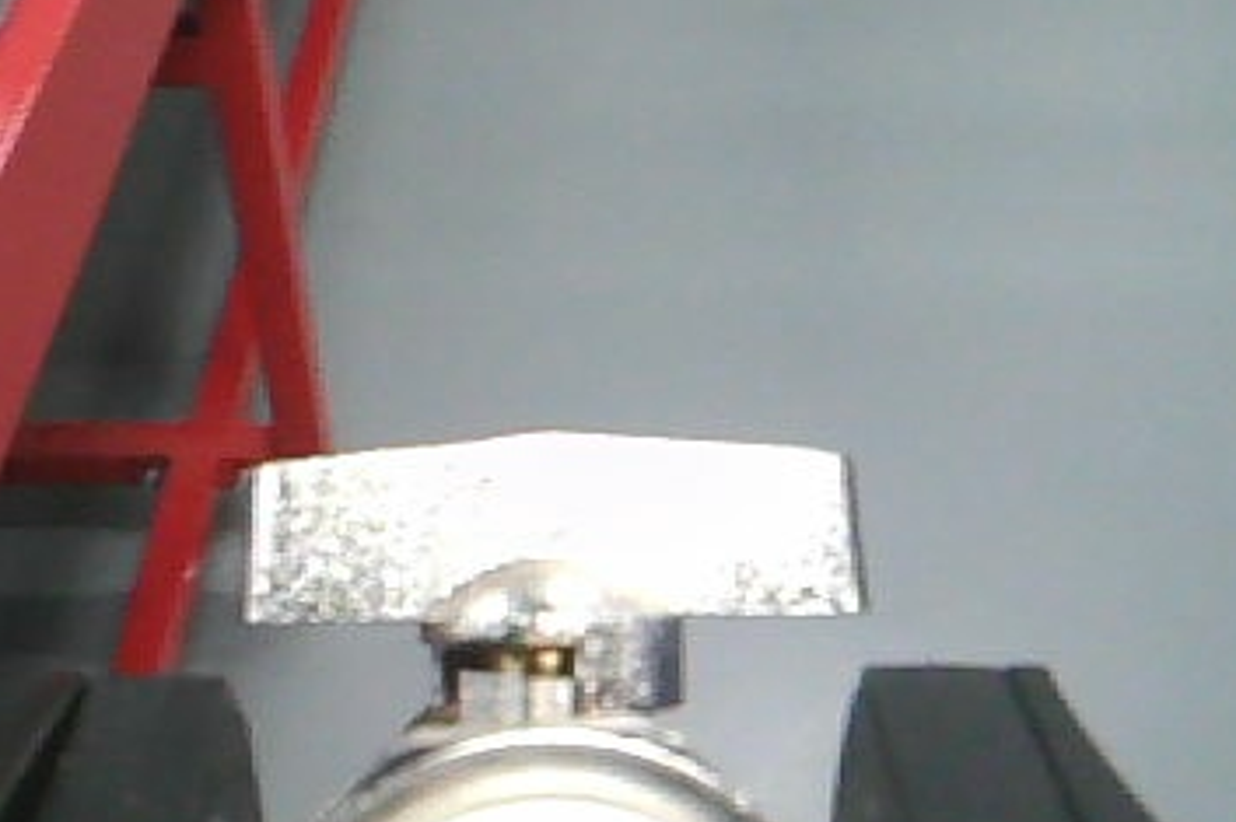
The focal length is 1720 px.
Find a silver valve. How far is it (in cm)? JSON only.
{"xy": [551, 557], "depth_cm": 15.6}
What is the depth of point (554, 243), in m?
1.85
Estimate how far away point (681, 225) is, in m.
1.86
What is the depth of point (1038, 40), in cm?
209.9
